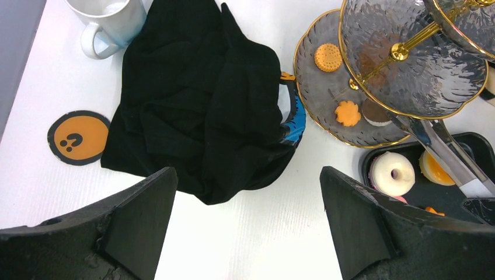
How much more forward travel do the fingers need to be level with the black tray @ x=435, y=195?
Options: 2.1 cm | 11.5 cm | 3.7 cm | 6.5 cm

11.5 cm

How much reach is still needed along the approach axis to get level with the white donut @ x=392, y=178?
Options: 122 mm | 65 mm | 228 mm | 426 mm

122 mm

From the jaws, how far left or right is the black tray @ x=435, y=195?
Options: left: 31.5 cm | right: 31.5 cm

right: 31.5 cm

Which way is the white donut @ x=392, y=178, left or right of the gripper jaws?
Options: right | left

right

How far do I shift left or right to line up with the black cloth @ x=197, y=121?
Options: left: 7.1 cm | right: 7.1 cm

left: 7.1 cm

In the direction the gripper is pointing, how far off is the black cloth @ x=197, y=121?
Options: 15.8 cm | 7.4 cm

15.8 cm

